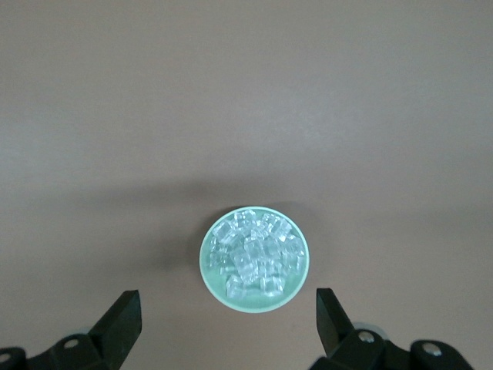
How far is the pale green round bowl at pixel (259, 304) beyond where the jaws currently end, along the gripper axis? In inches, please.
Roughly 8.0in
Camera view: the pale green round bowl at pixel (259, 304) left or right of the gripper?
Right
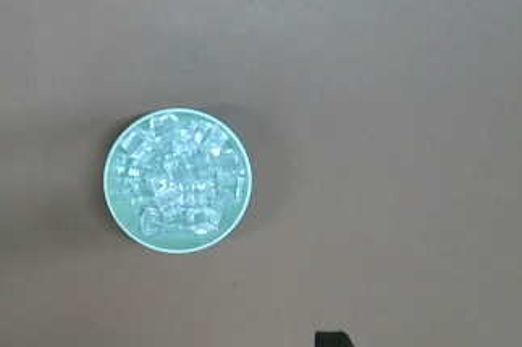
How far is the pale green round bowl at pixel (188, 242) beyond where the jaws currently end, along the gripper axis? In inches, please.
Roughly 16.1in
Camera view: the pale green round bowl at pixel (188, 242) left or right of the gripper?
Right
